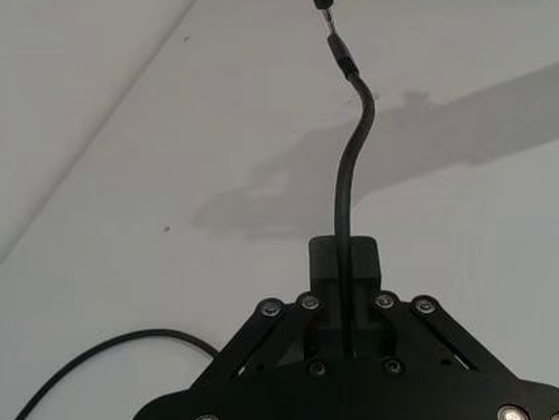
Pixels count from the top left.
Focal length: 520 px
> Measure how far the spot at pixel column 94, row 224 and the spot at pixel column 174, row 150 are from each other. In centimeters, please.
9.6 cm
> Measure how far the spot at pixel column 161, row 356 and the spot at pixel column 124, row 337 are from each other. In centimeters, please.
2.9 cm
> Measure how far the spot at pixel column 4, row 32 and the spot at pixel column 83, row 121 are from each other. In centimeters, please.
11.9 cm
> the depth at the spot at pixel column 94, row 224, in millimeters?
436 mm
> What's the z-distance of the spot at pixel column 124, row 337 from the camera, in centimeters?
34.3 cm
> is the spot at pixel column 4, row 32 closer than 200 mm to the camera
no
